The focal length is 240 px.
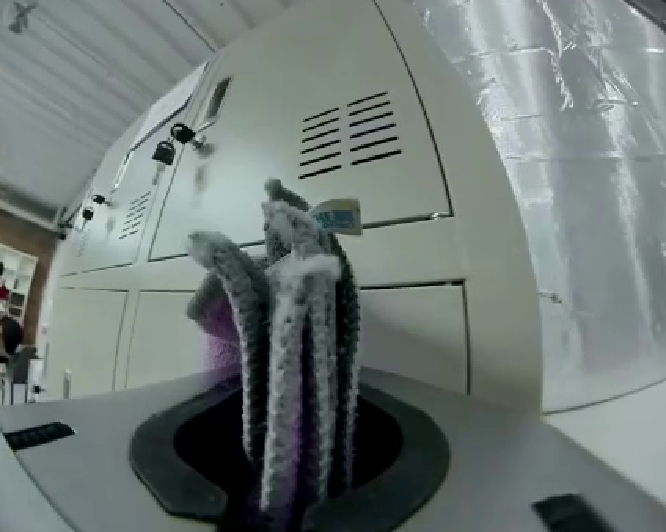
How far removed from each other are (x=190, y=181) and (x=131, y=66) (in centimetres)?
192.3

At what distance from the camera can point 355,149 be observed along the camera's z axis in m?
0.140

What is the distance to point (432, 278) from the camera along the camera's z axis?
104mm

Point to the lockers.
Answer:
[393,195]

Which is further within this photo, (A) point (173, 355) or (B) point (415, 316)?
(A) point (173, 355)

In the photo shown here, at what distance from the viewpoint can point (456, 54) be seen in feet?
0.699

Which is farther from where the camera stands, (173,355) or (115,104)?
(115,104)

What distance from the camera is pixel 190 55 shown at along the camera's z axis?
1025 mm

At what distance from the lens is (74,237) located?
0.401 meters

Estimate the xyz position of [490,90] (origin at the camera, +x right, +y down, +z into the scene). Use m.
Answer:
(0.168, -0.171, 0.188)

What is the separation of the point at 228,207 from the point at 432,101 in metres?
0.161

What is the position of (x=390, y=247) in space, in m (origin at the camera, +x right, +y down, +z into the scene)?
(0.028, -0.009, 0.114)

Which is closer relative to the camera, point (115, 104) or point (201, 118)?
point (201, 118)

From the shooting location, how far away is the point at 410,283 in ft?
0.350

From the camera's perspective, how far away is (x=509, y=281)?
3.60 inches

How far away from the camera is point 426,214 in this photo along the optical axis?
0.112 m

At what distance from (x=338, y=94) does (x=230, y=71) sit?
0.783 ft

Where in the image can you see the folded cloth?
(291,349)
